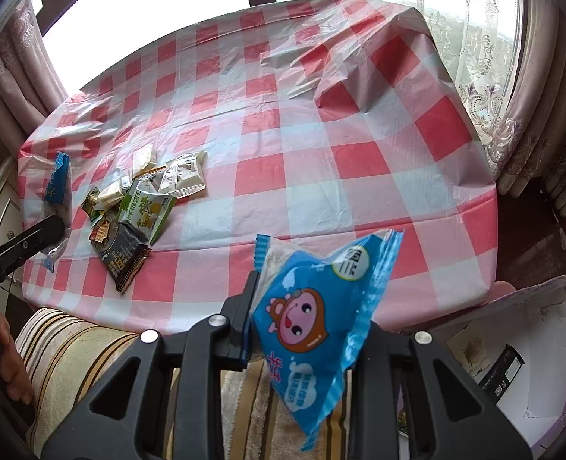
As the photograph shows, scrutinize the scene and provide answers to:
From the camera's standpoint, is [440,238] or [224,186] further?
[224,186]

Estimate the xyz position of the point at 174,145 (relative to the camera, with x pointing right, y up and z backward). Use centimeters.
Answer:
(-17.5, 13.3, -31.9)

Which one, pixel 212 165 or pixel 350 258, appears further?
pixel 212 165

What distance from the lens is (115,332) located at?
0.542 feet

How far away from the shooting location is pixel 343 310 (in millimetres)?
62

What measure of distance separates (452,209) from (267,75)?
1.223ft

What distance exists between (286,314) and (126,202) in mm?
261

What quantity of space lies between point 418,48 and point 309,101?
0.186 meters

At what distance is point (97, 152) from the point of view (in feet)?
1.315

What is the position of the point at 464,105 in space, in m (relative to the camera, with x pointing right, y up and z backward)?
(0.194, 0.131, -0.160)

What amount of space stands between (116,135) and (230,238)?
47.0cm

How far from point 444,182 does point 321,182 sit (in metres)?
0.134

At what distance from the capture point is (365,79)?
238 millimetres

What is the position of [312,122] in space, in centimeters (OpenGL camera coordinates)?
(3.9, 14.3, -28.2)

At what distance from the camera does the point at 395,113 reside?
228mm

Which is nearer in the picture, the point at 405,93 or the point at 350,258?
the point at 350,258

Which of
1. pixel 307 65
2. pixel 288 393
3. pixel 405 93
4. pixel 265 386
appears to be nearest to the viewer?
pixel 288 393

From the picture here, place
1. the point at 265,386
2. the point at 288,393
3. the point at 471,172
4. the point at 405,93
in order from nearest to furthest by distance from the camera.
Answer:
the point at 288,393 < the point at 265,386 < the point at 471,172 < the point at 405,93

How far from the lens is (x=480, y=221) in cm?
15.9

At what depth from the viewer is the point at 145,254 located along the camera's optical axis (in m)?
0.215

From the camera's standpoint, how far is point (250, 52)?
1.212 ft

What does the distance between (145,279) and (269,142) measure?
0.216 m

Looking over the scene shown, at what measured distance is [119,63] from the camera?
38.9 centimetres
